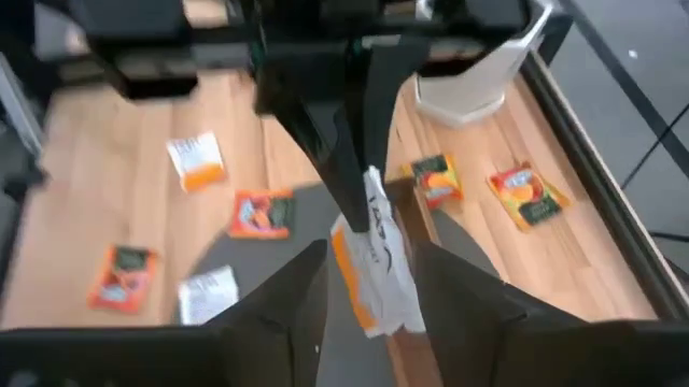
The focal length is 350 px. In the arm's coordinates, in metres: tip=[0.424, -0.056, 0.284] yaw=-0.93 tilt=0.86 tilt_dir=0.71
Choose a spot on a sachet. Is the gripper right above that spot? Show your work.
Sachet: at (376, 263)
Where the gripper would land: (374, 287)
Gap right in the picture ≈ 0.002 m
Gap up in the picture ≈ 0.009 m
Picture right, in the arm's axes = (cos(yaw), sin(yaw)) = (cos(-0.93), sin(-0.93)) = (0.598, -0.802)
Picture up, in the arm's axes = (-sin(yaw), cos(yaw)) = (0.802, 0.598)
Move = gap right × picture right + gap up × picture up = 0.002 × (0.598, -0.802) + 0.009 × (0.802, 0.598) = (0.008, 0.004) m
Goal = tip + move = (0.424, -0.056) + (0.008, 0.004) = (0.432, -0.052) m
Length of the move = √(0.008² + 0.004²) = 0.009 m
Lined up (within 0.02 m)? 0.009 < 0.02, so yes
